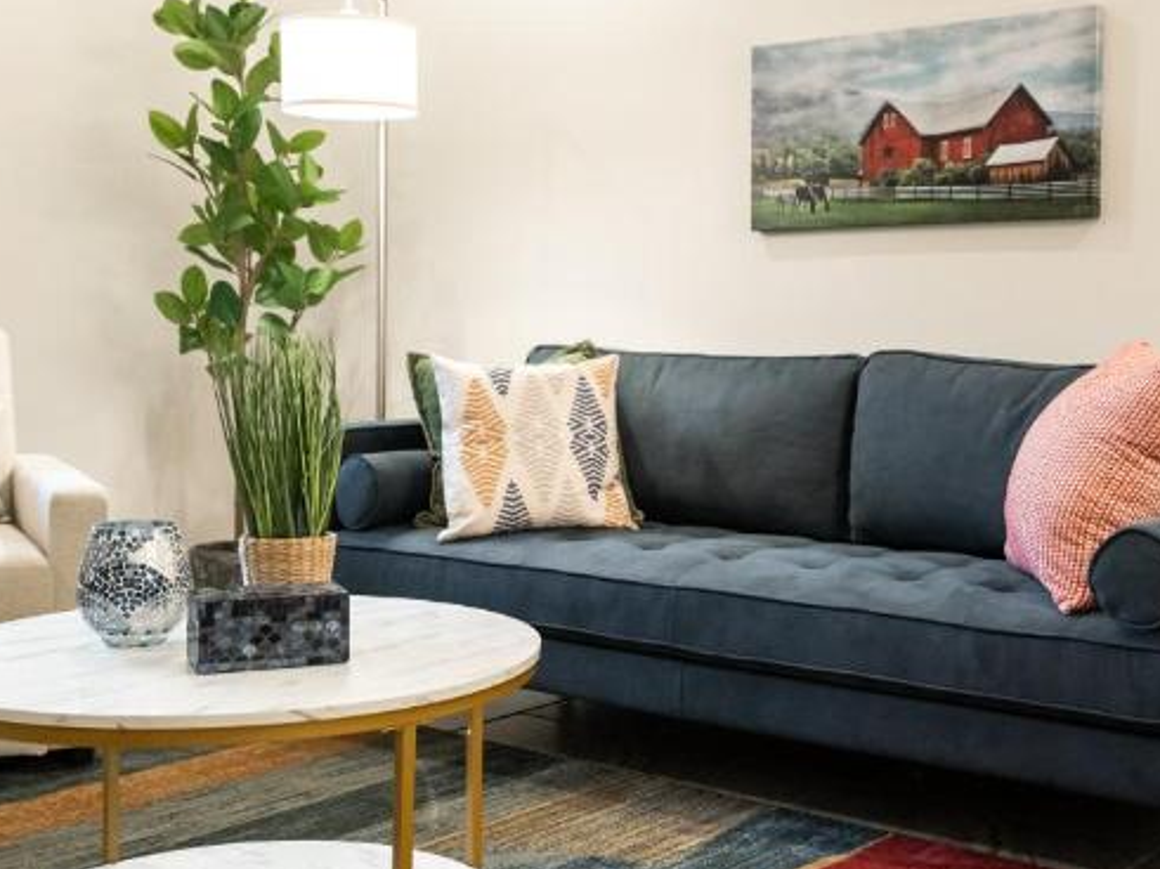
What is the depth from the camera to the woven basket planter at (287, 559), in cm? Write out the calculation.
Opposite edges: (239, 563), (335, 559)
True span parallel to the image plane ≈ 12.0 cm
Apparent span = √((335 − 239)² + (563 − 559)²) = 96 px
Focal length ≈ 1620 px
Depth = focal length × true span ÷ apparent span = 1620 × 12.0 ÷ 96 = 202.5 cm
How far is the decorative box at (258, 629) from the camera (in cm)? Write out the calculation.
Opposite edges: (186, 631), (350, 627)
True span parallel to the image plane ≈ 19.9 cm
Apparent span = √((350 − 186)² + (631 − 627)²) = 164 px
Depth = focal length × true span ÷ apparent span = 1620 × 19.9 ÷ 164 = 196.6 cm
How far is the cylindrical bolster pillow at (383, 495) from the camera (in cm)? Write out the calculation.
Opposite edges: (335, 490), (430, 490)
True span parallel to the image plane ≈ 20.8 cm
Apparent span = 430 − 335 = 95 px
Depth = focal length × true span ÷ apparent span = 1620 × 20.8 ÷ 95 = 354.7 cm
